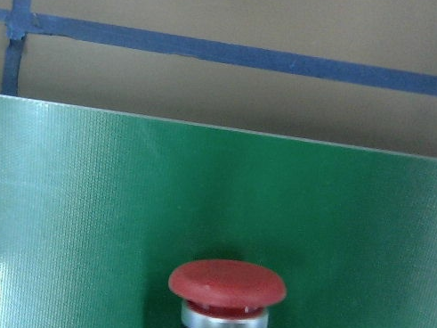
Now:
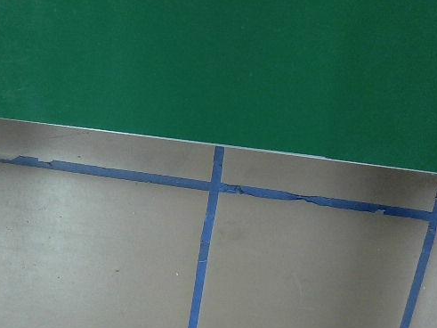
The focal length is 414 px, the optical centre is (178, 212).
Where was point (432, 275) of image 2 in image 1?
out of view
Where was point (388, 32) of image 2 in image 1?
out of view
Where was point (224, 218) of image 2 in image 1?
out of view
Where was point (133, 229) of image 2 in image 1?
out of view
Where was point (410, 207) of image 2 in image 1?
out of view
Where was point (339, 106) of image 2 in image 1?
out of view
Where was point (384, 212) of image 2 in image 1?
out of view
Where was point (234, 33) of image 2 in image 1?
out of view
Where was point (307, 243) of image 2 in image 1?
out of view
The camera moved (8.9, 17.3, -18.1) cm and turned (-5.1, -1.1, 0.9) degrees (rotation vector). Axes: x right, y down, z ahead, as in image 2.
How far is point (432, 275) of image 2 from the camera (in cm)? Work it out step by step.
Same point in image 1: out of view, so can't triangulate
Estimated depth: about 45.3 cm
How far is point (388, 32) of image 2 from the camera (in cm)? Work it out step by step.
Same point in image 1: out of view, so can't triangulate
Estimated depth: about 33.5 cm
